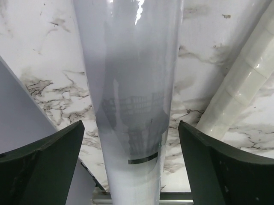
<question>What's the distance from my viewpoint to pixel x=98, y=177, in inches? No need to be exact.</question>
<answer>Its depth is about 11 in.</answer>
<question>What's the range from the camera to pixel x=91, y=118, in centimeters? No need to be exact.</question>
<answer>About 21 cm from the camera.</answer>
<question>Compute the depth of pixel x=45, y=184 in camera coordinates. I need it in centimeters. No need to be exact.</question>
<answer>I'd estimate 9 cm.</answer>
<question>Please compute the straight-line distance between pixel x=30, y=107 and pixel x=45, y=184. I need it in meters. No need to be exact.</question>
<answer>I get 0.17 m.</answer>
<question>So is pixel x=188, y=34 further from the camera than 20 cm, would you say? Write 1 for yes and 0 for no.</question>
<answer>0</answer>
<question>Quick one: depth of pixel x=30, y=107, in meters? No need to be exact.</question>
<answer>It's roughly 0.22 m from the lens.</answer>
